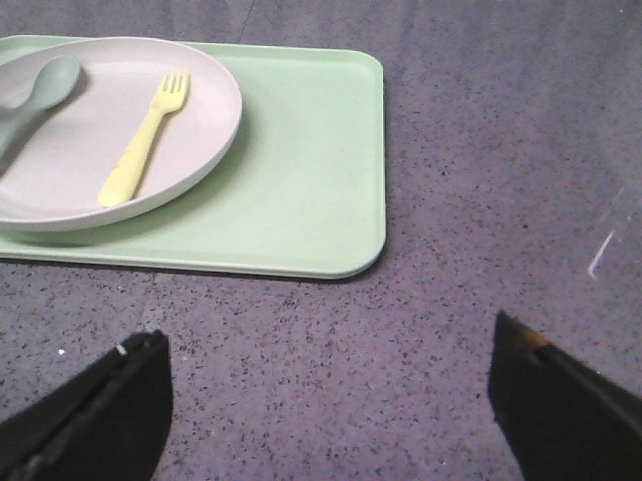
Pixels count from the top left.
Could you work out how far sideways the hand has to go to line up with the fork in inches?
5.6 in to the left
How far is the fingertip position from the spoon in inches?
16.3 in
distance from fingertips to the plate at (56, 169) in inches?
12.8 in
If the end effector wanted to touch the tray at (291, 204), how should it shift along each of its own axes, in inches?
0.9 in to the left, then 1.3 in down, then 9.0 in forward
